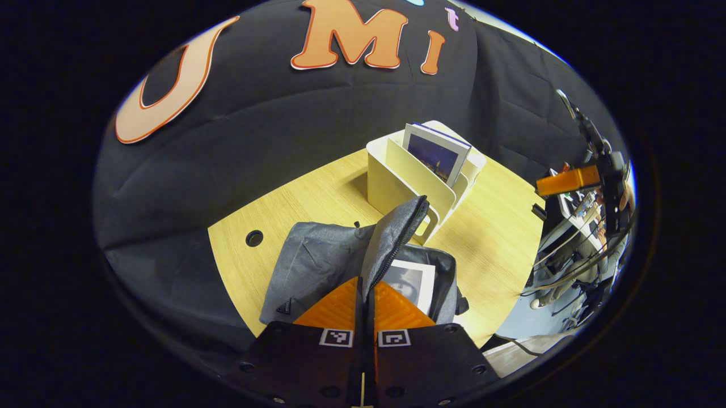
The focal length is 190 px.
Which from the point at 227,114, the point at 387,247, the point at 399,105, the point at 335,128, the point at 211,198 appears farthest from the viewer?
the point at 399,105

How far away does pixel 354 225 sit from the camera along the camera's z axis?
1.618 ft

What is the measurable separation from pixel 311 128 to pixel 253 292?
20.76 inches

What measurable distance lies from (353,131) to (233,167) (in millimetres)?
426

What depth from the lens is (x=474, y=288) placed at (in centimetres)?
35.4

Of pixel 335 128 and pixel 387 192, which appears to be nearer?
pixel 387 192

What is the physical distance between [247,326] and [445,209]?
0.608 m

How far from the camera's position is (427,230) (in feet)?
1.297

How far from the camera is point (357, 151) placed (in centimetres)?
71.9

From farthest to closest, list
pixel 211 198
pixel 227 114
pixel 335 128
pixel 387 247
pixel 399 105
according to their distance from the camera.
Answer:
1. pixel 399 105
2. pixel 335 128
3. pixel 211 198
4. pixel 227 114
5. pixel 387 247

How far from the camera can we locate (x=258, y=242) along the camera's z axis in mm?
439

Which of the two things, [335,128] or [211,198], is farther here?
[335,128]

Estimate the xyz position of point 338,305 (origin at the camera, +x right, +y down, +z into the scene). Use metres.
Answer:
(-0.014, 0.070, 0.097)

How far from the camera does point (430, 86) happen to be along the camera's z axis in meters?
0.616

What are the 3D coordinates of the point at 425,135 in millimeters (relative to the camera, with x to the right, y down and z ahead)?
(151, -194, 381)

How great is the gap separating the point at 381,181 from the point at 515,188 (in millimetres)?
673

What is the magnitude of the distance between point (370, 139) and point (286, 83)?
0.464m

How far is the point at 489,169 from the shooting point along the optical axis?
2.242ft

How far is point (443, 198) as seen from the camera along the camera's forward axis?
0.421 m

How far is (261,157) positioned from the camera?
0.426 m

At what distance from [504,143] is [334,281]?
57.36 inches

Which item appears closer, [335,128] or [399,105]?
[335,128]

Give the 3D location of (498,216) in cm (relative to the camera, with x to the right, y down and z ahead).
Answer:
(47.9, 3.9, 50.2)
